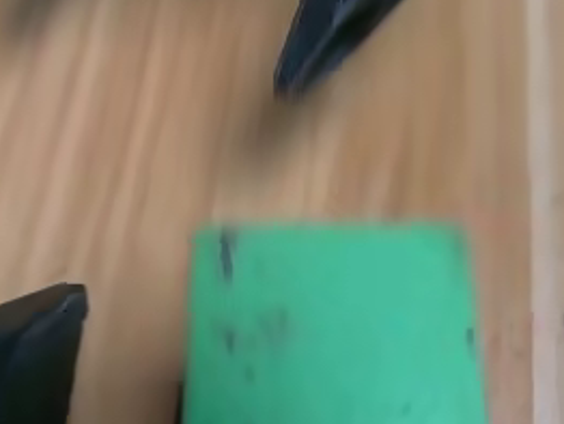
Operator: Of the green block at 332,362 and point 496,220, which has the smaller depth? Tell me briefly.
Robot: The green block at 332,362, by the look of it.
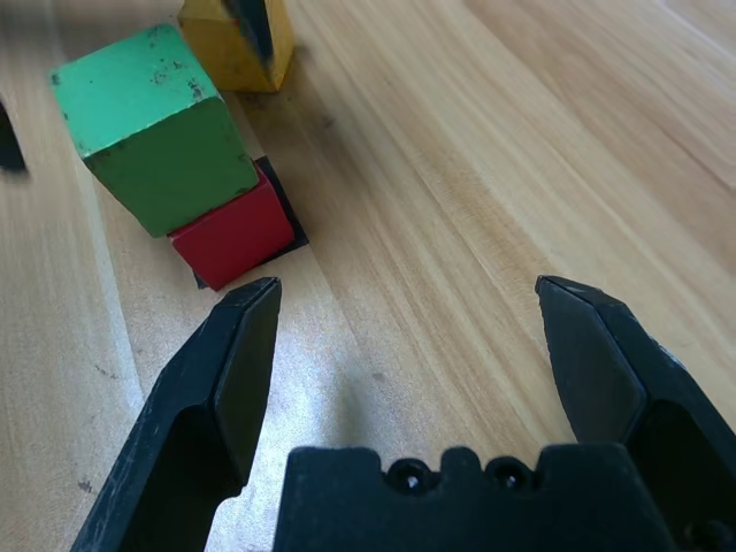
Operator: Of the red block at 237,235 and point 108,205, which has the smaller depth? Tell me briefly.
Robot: The red block at 237,235, by the look of it.
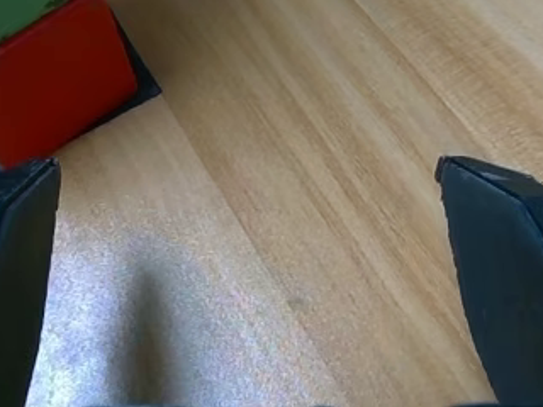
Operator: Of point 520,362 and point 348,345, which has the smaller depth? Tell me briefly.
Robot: Point 520,362, by the look of it.
